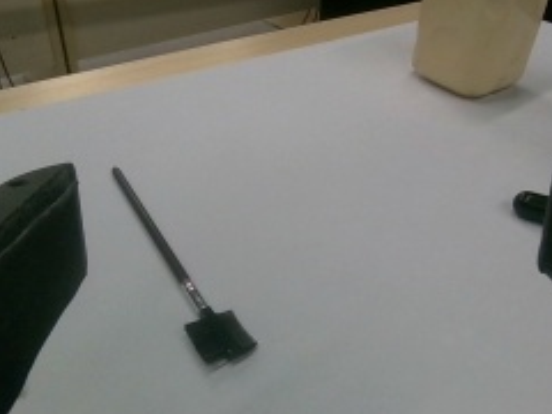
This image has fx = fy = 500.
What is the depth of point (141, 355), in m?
0.218
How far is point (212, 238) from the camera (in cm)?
28.0
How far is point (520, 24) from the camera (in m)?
0.402
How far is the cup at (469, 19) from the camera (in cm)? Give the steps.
Physical size ≈ 9.4 cm
Edges: (421, 9), (534, 34)
Apparent size = √((534 − 421)² + (34 − 9)²) = 116 px
Depth = focal length × physical size ÷ apparent size = 500 × 9.4 ÷ 116 = 40.5 cm
